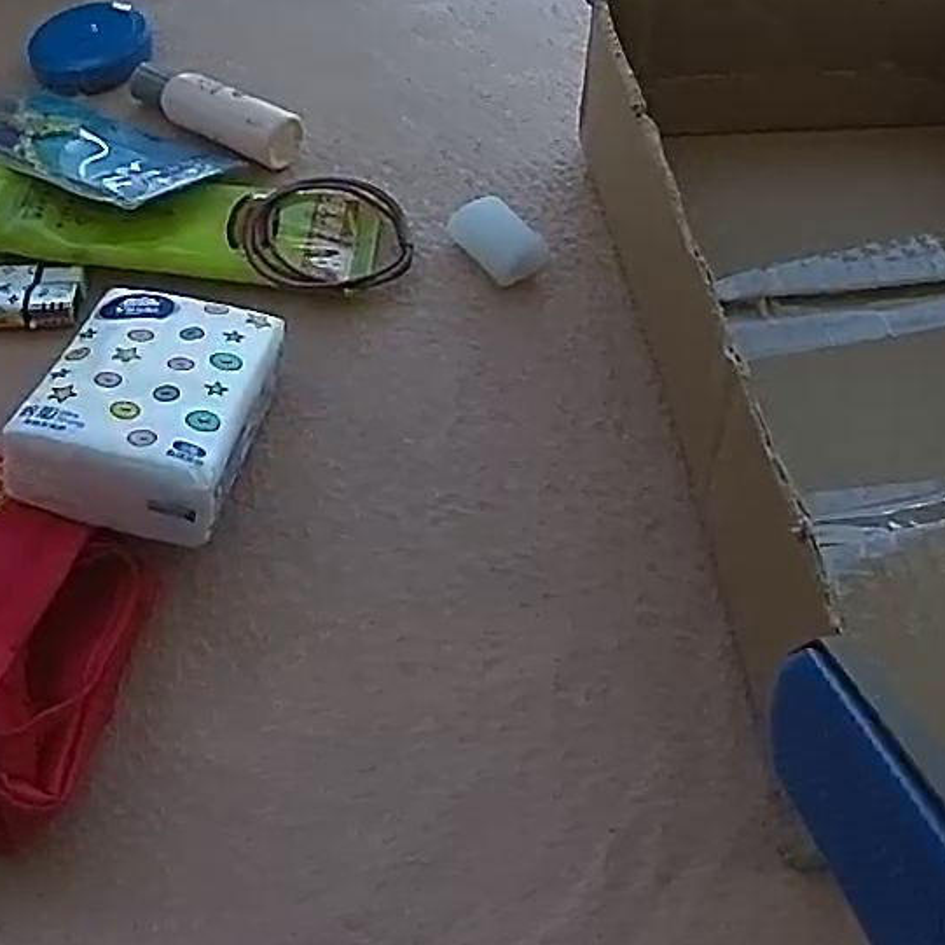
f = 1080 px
If this photo were flipped upside down, would the white tissue pack appear below the round blue lid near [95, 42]? No
Where, right or left, would the white tissue pack be in a top-bottom flipped copy of the picture? Left
Trimming the picture strip by strip from its top, does the round blue lid survive longer than the white tissue pack? No
